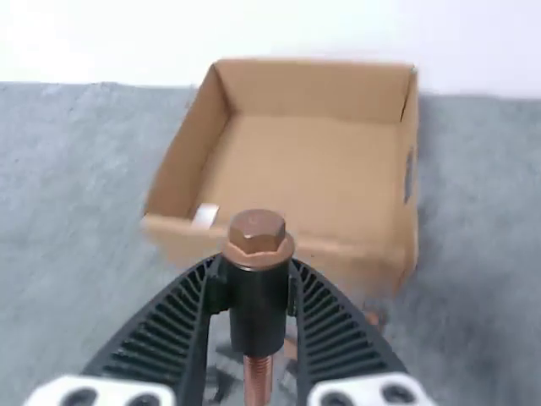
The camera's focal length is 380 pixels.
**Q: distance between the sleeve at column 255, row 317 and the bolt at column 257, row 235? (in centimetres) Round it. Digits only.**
3

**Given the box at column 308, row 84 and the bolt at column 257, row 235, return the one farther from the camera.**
box

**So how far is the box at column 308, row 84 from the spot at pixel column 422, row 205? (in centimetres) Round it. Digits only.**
15

